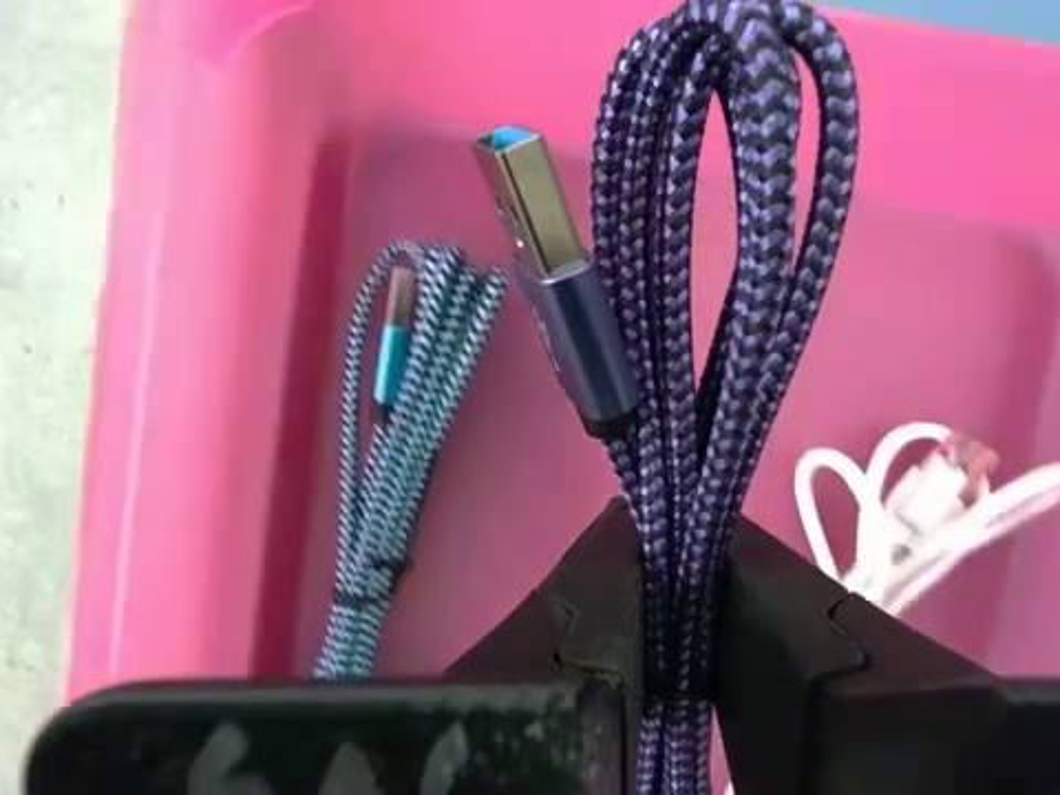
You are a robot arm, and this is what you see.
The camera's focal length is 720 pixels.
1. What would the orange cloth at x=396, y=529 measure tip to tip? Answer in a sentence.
I don't see the orange cloth anywhere in the frame.
2. Do you have the plug in sight?
Yes
